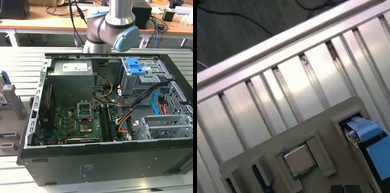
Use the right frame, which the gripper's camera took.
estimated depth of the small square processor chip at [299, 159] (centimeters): 32.5
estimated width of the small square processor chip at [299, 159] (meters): 0.033
